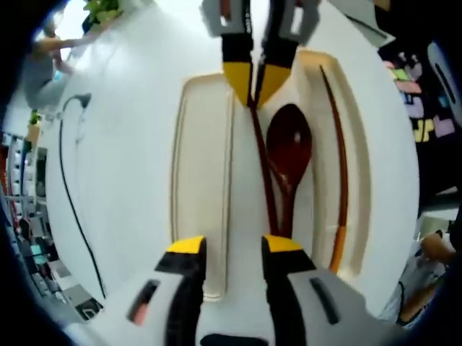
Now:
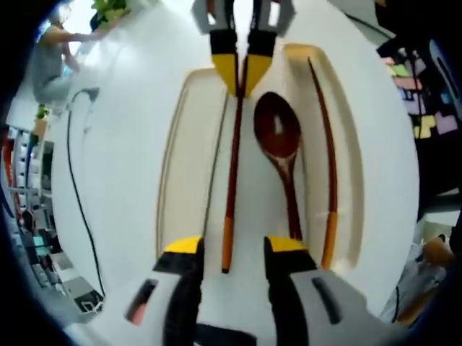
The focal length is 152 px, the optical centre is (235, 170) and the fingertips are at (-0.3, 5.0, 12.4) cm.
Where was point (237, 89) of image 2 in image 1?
[249, 99]
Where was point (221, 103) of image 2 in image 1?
[227, 113]
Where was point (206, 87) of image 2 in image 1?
[206, 95]
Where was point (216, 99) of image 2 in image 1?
[221, 110]
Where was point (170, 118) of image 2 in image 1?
[172, 130]
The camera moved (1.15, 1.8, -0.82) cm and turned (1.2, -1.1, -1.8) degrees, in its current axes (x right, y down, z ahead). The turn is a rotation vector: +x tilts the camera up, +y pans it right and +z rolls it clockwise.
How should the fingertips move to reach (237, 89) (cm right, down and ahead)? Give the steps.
Match in image 1: (249, 99)
Lens distortion: too large to triangulate
Estimated depth ~ 13.1 cm
Right of the camera ~ 0.2 cm
Down from the camera ~ -7.9 cm
Offset = (right, down, depth) - fingertips = (0.2, -7.9, 13.1) - (-0.3, 5.0, 12.4) = (0.5, -12.9, 0.7) cm
Between the fingers? no
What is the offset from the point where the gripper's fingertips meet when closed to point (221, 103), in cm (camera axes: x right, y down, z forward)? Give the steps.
Match in image 1: (227, 113)
Lens distortion: too large to triangulate
Estimated depth ~ 14.4 cm
Right of the camera ~ -1.4 cm
Down from the camera ~ -6.9 cm
Offset = (right, down, depth) - fingertips = (-1.4, -6.9, 14.4) - (-0.3, 5.0, 12.4) = (-1.1, -11.9, 2.0) cm
Between the fingers? no
